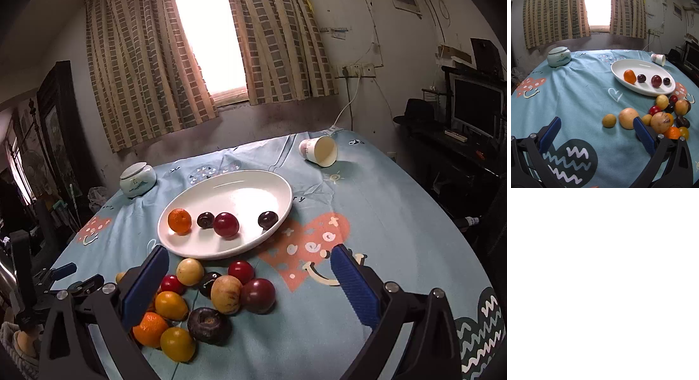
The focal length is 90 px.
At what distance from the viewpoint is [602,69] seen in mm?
361

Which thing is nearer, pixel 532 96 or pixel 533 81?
pixel 532 96

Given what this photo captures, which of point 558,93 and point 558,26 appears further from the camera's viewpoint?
point 558,26

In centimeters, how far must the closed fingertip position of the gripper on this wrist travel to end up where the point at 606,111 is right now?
7.5

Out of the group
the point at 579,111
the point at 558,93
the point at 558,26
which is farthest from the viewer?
the point at 558,26

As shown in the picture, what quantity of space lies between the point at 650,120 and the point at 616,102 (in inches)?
3.75

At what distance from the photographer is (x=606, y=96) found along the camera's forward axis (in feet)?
0.79

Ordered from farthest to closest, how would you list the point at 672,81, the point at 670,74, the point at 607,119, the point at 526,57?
the point at 526,57
the point at 670,74
the point at 672,81
the point at 607,119

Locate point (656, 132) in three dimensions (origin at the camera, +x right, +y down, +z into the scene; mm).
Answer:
(95, 69, 132)

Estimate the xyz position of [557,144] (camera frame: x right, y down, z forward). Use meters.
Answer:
(-0.087, 0.097, 0.131)

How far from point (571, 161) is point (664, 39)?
1586mm

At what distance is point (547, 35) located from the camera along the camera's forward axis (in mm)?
727

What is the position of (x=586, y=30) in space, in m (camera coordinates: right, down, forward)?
(-0.185, -0.705, 0.779)

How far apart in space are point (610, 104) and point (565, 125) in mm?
119

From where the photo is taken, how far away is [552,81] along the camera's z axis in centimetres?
28.1

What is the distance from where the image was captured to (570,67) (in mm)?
365

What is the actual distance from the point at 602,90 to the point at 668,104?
0.19m

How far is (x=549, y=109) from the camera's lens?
193mm

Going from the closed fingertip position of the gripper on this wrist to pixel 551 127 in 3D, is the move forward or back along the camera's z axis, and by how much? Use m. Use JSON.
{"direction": "back", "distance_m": 0.052}

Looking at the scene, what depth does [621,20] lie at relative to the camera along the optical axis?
0.70 meters

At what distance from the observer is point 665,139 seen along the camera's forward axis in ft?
0.20

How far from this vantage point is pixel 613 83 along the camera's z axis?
0.930ft

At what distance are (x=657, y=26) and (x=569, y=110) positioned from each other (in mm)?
1436

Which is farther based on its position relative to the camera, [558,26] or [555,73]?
[558,26]

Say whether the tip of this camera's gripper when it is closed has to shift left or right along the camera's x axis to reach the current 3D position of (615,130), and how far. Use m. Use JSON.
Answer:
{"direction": "right", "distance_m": 0.035}

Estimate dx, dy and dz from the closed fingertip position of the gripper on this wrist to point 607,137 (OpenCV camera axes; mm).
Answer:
(19, 51, 24)

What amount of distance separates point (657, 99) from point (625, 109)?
0.09 metres
